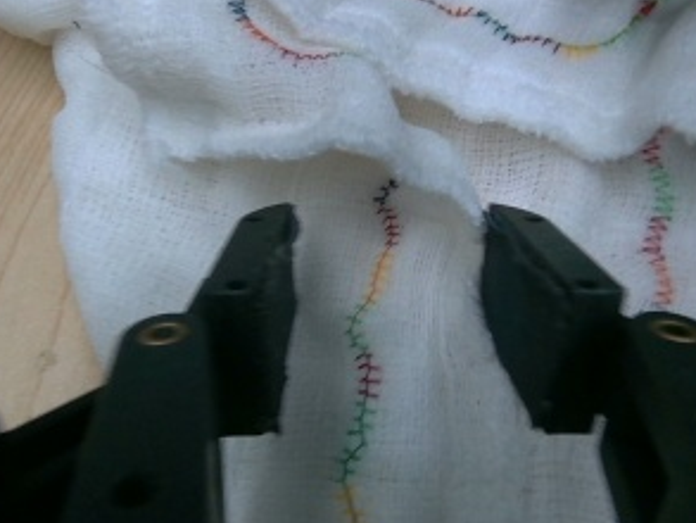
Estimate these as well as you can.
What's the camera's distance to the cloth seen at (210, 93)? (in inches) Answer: 3.7 in
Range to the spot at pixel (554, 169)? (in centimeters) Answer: 10.5 cm
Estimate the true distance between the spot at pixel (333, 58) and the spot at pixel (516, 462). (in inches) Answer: 3.1 in
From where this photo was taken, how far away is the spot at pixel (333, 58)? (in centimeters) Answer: 9.6 cm
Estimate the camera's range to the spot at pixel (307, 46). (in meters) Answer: 0.097 m
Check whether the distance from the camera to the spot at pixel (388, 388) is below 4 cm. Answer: no
